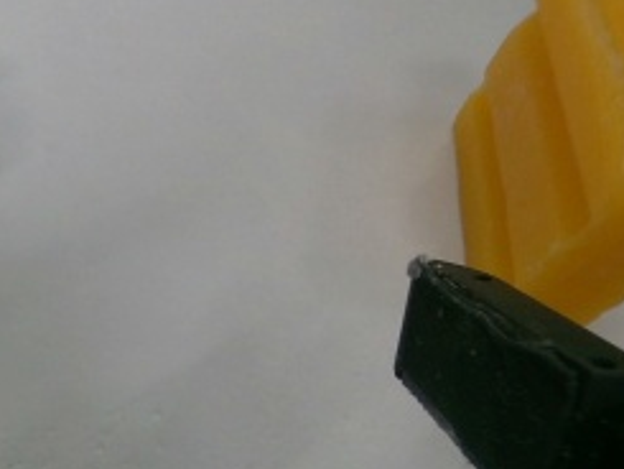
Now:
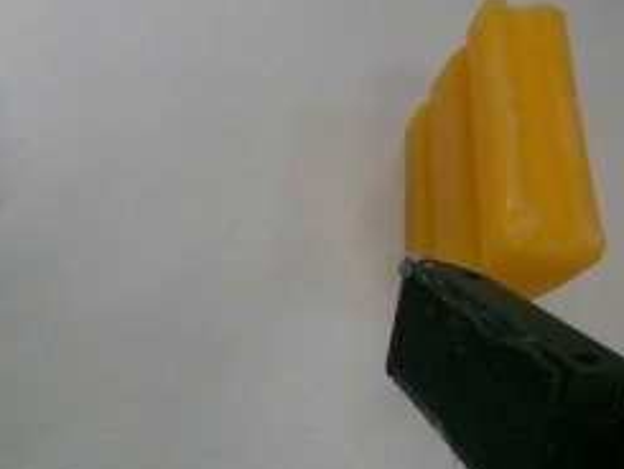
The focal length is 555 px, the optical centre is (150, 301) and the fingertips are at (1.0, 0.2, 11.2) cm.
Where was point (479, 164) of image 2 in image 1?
[571, 118]
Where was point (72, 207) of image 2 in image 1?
[79, 181]
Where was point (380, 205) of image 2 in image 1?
[430, 196]
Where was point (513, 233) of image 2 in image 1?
out of view
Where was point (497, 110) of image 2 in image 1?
[594, 54]
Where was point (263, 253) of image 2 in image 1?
[297, 241]
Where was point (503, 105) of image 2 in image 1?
[600, 48]
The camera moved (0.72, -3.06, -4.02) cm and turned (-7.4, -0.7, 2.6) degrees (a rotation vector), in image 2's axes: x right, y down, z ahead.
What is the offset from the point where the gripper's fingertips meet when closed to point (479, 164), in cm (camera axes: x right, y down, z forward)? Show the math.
Same point in image 1: (571, 118)
Lens distortion: small
Without the rotation = (571, 118) rotated by (7.4, 0.7, -2.6) degrees = (595, 11)
Disparity in y = 11 − 164 = -153 px
Pixels from centre = 11 − 301 = -290 px
Depth = (focal length × move down − pixels from centre × move ahead) / disparity = (555 × (-3.06) − (-290) × (-4.02)) / (-153) = (-1698.3 − 1165.8) / (-153) = -2864.1 / (-153) = 18.7 cm
Right of the camera ≈ 11.2 cm
Down from the camera ≈ -4.7 cm
From the fingertips = (right, down, depth) − fingertips = (11.2, -4.7, 18.7) − (1.0, 0.2, 11.2) = (10.2, -4.9, 7.5) cm
Between the fingers? no
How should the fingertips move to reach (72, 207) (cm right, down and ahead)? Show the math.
Same point in image 1: (79, 181)
Lens distortion: small
Without the rotation = (79, 181) rotated by (7.4, 0.7, -2.6) degrees = (76, 107)
Disparity in y = 107 − 207 = -100 px
Pixels from centre = 107 − 301 = -194 px
Depth = (focal length × move down − pixels from centre × move ahead) / disparity = (555 × (-3.06) − (-194) × (-4.02)) / (-100) = (-1698.3 − 779.88) / (-100) = -2478.18 / (-100) = 24.8 cm
Right of the camera = (x − centre x) × depth / focal length = (72 − 150) × 24.8 / 555 = -3.5 cm
Down from the camera = (y − centre y) × depth / focal length = (207 − 301) × 24.8 / 555 = -4.2 cm
From the fingertips = (right, down, depth) − fingertips = (-3.5, -4.2, 24.8) − (1.0, 0.2, 11.2) = (-4.5, -4.4, 13.6) cm
Between the fingers? no
